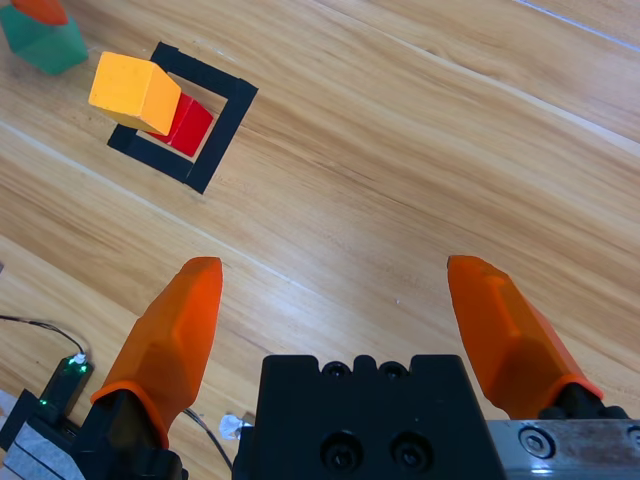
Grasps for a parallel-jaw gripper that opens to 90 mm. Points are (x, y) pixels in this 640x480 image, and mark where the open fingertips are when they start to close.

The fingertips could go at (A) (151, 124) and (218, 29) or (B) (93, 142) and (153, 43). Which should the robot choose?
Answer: B

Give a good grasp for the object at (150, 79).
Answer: [[111, 148], [202, 73]]

